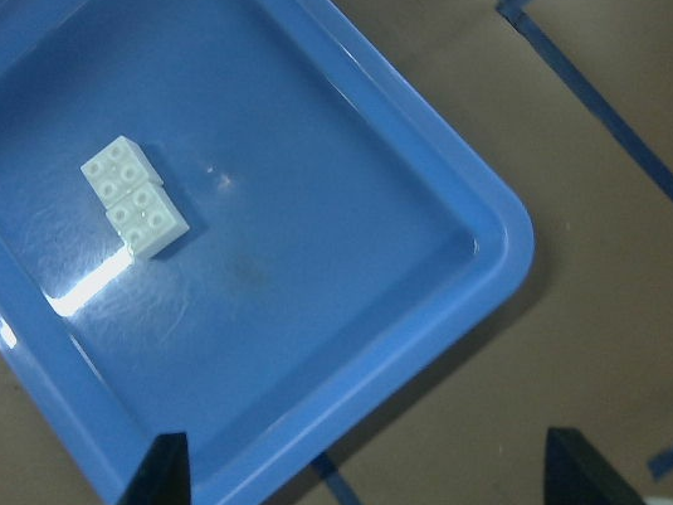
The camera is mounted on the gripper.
Along the gripper's forward direction, how far do the fingertips have left to the blue tray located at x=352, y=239? Roughly is fine. Use a full sentence.
Answer: In the pointing direction, the distance still to close between the jaws and the blue tray is 17 cm.
Vertically, in the tool's frame, how far is it from the tool tip's line to the blue tray? Roughly is fine. Use a full sentence.
Answer: The TCP, moving up or down in the tool frame to center on the blue tray, needs to go 4 cm up.
